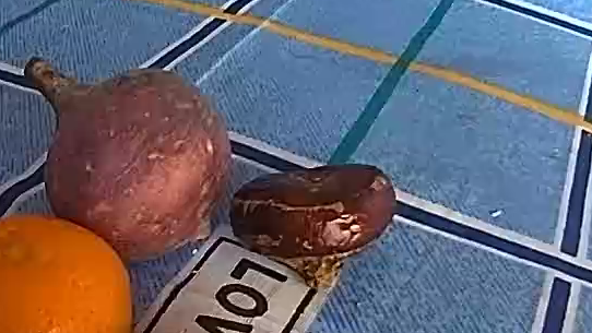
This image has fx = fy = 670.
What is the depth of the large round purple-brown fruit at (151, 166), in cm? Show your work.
Actual size ~ 4.5 cm
Edge pixels: (47, 156), (229, 174)
Apparent size = sqrt((229 - 47)**2 + (174 - 156)**2) = 183 px
Depth = focal length * actual size / apparent size = 670 * 4.5 / 183 = 16.5 cm
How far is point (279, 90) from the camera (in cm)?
23.6
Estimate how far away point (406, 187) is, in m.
0.20
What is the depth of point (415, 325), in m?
0.16
